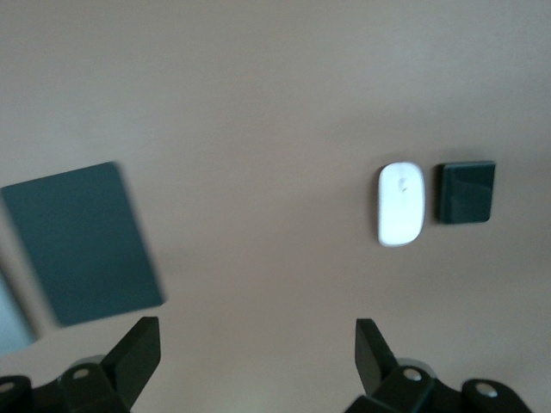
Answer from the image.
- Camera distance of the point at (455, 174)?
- 0.440 metres
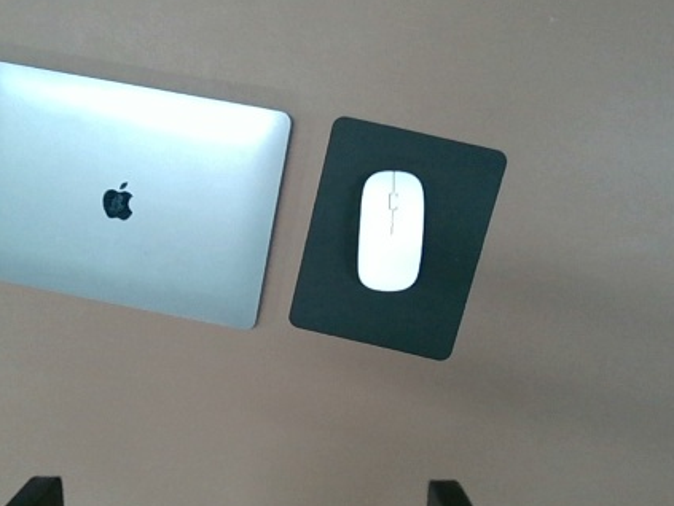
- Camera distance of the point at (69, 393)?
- 0.621 metres
